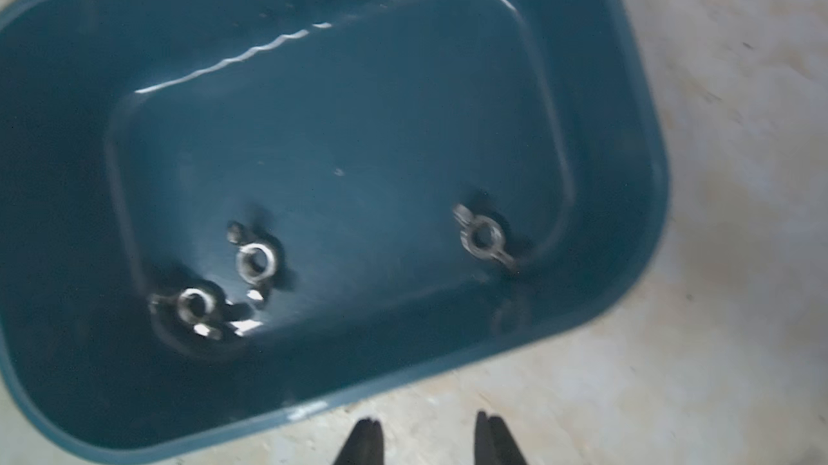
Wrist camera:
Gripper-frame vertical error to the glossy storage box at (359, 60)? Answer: 3.7 cm up.
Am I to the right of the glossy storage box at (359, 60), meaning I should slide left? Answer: yes
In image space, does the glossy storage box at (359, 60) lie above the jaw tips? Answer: Yes.
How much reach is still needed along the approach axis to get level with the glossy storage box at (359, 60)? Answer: 15.4 cm.
